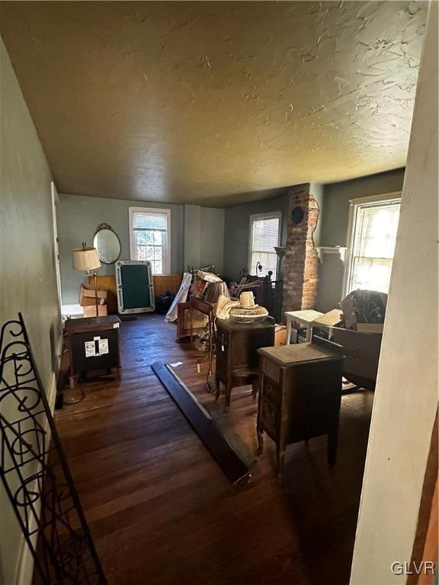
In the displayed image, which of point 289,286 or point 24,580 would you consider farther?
point 289,286

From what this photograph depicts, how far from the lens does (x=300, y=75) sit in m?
1.52

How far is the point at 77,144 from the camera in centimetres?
271

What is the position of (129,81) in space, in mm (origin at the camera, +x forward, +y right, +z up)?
(1614, -516, 1219)

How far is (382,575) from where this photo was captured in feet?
2.25

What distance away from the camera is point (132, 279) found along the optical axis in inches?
241

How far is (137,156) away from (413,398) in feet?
10.7

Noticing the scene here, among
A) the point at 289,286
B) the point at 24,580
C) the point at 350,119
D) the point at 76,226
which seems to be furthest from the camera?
the point at 76,226

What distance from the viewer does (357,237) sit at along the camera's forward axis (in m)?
3.85

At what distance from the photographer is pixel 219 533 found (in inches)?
57.1

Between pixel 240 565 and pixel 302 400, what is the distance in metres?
0.87

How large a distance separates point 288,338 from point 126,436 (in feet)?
7.97

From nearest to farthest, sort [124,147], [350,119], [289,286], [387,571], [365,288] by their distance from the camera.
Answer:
[387,571] → [350,119] → [124,147] → [365,288] → [289,286]

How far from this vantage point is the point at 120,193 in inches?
207

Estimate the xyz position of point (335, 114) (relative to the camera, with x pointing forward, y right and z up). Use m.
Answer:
(1.97, 0.82, 1.25)

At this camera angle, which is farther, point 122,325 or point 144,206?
point 144,206

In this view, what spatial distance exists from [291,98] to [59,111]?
1.64 meters

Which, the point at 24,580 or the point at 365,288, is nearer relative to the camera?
the point at 24,580

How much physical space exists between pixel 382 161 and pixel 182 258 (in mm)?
4601

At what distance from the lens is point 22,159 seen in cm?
175

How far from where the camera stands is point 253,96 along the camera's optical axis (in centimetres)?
174

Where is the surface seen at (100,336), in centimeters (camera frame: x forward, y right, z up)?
(297, -126, -47)

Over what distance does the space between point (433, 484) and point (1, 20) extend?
85.3 inches
